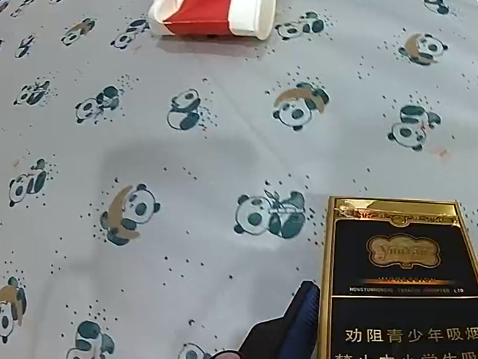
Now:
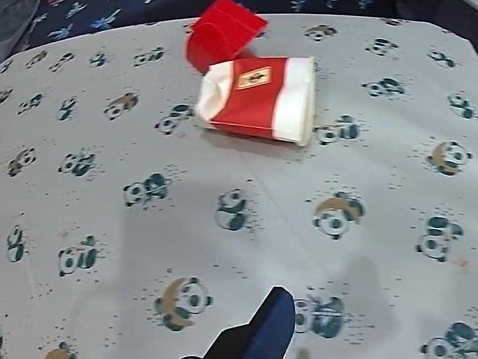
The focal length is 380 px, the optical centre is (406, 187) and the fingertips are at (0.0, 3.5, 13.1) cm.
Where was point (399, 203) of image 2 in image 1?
[369, 92]
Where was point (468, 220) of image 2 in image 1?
[446, 109]
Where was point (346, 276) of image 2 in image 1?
[308, 168]
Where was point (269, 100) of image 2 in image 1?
out of view
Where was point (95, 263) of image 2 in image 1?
[44, 186]
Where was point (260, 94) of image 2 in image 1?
out of view
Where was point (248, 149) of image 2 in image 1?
[205, 50]
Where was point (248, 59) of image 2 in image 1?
out of view
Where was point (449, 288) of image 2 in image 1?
[427, 179]
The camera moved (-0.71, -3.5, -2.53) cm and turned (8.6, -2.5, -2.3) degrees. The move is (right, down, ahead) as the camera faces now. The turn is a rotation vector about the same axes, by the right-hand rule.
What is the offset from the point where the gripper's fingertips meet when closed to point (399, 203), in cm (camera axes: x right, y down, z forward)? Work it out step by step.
In image 1: (369, 92)
Lens distortion: small
Without the rotation = (369, 92) rotated by (-8.6, 2.5, 2.3) degrees = (389, 150)
Parallax in y = 150 - 203 = -53 px
Pixels from centre = 150 - 187 = -37 px
Depth = (focal length * move down - pixels from centre * move ahead) / parallax = (380 * (-3.5) - (-37) * (-2.53)) / (-53) = (-1330 - 93.61) / (-53) = -1423.61 / (-53) = 26.9 cm
Right of the camera = (x - centre x) * depth / focal length = (399 - 406) * 26.9 / 380 = -0.5 cm
Down from the camera = (y - centre y) * depth / focal length = (203 - 187) * 26.9 / 380 = 1.1 cm
From the fingertips = (right, down, depth) - fingertips = (-0.5, 1.1, 26.9) - (0.0, 3.5, 13.1) = (-0.5, -2.4, 13.8) cm
Is that point where the fingertips would close? no
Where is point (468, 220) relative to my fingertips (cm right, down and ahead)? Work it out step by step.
In image 1: (446, 109)
Lens distortion: small
Without the rotation = (446, 109) rotated by (-8.6, 2.5, 2.3) degrees = (464, 169)
Parallax in y = 169 - 220 = -51 px
Pixels from centre = 169 - 187 = -18 px
Depth = (focal length * move down - pixels from centre * move ahead) / parallax = (380 * (-3.5) - (-18) * (-2.53)) / (-51) = (-1330 - 45.54) / (-51) = -1375.54 / (-51) = 27.0 cm
Right of the camera = (x - centre x) * depth / focal length = (468 - 406) * 27.0 / 380 = 4.4 cm
Down from the camera = (y - centre y) * depth / focal length = (220 - 187) * 27.0 / 380 = 2.3 cm
From the fingertips = (right, down, depth) - fingertips = (4.4, 2.3, 27.0) - (0.0, 3.5, 13.1) = (4.4, -1.2, 13.9) cm
Is that point where the fingertips would close? no
